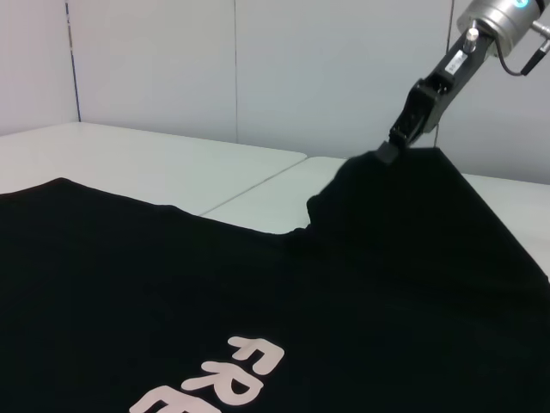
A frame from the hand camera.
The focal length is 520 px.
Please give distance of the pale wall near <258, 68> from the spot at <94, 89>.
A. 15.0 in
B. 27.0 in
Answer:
A
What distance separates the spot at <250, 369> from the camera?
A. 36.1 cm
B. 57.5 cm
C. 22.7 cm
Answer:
A
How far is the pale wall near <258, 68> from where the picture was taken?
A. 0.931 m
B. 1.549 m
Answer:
A
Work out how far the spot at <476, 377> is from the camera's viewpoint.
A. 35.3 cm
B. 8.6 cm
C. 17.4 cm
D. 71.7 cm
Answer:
A
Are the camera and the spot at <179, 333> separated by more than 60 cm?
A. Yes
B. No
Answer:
B
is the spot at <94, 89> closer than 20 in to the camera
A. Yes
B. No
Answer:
B
